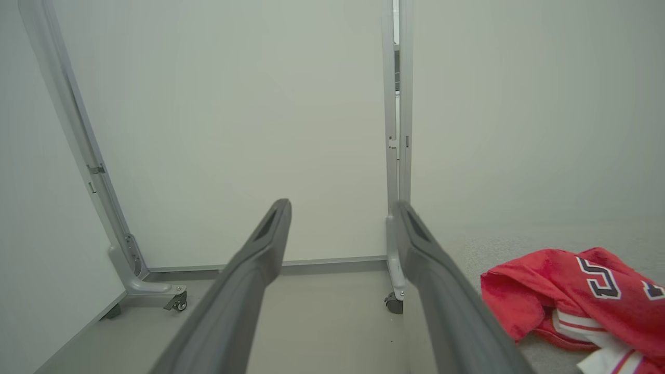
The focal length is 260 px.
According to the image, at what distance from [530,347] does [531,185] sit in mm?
696

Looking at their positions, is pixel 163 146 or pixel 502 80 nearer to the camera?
pixel 502 80

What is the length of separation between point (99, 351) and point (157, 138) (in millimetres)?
666

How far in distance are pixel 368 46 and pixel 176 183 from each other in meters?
0.747

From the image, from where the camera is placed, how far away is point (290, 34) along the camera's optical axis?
27.39 inches

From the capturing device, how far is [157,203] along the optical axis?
0.872 m

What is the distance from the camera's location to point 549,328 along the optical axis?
25.1 centimetres

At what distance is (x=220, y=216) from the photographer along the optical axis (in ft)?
2.890

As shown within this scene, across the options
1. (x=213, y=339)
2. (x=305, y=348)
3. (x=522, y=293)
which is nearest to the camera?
(x=213, y=339)

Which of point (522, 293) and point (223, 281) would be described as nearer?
point (223, 281)

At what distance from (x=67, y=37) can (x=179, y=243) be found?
2.392 feet

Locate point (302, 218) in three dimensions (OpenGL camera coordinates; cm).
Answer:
(-10.2, -10.7, -87.1)

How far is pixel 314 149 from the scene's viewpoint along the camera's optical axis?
31.39 inches

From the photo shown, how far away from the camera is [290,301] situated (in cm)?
83.4

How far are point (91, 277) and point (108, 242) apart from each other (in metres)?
0.109

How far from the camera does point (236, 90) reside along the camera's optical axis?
0.747 m

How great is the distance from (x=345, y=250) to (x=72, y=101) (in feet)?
3.208

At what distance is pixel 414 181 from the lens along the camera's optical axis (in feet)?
2.645

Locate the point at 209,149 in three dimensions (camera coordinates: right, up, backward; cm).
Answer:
(-39.2, 12.2, -80.6)

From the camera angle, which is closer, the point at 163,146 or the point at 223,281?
the point at 223,281

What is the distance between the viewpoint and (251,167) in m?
0.821

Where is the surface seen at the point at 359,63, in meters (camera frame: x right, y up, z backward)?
(0.078, 0.353, -0.714)

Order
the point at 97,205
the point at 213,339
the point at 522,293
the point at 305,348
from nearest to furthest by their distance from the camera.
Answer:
the point at 213,339
the point at 522,293
the point at 305,348
the point at 97,205
